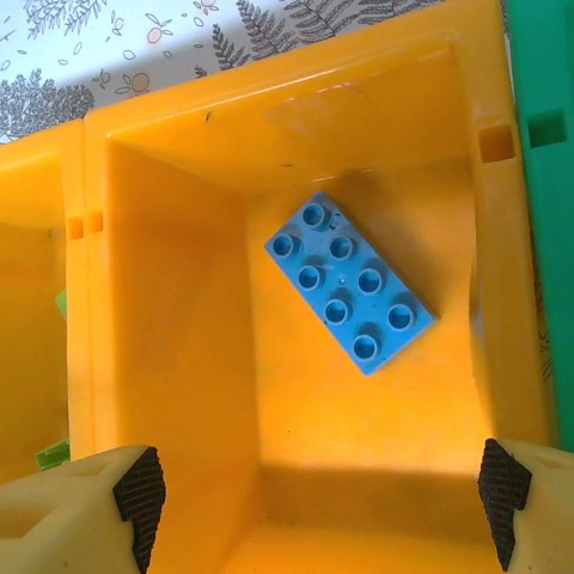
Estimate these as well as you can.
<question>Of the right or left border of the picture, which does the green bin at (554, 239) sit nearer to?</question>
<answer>right</answer>
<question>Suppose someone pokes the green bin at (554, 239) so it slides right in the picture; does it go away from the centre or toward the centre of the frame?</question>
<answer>away from the centre</answer>
